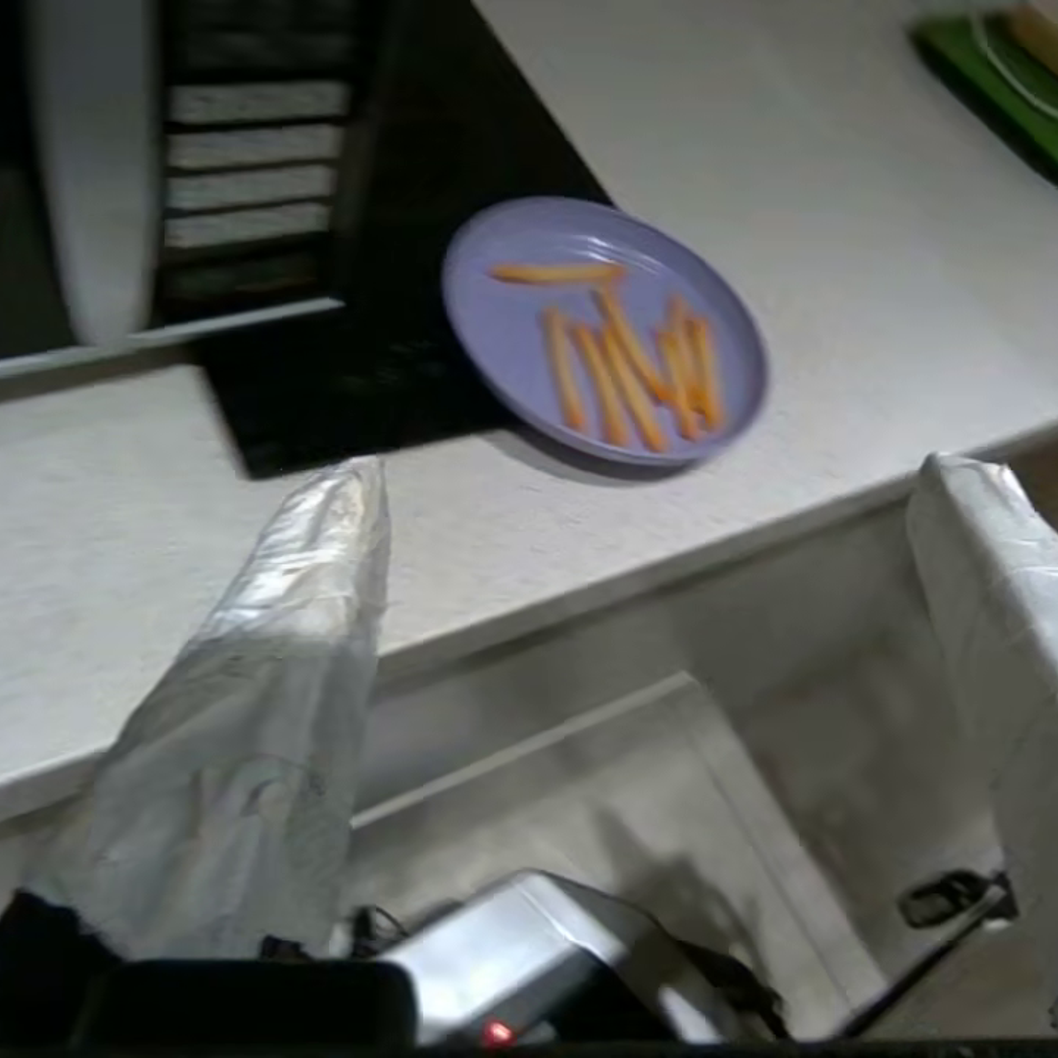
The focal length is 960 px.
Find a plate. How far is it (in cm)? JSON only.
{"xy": [506, 324], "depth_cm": 51.7}
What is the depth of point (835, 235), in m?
0.699
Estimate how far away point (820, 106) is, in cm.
78.9
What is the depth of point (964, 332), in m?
0.688
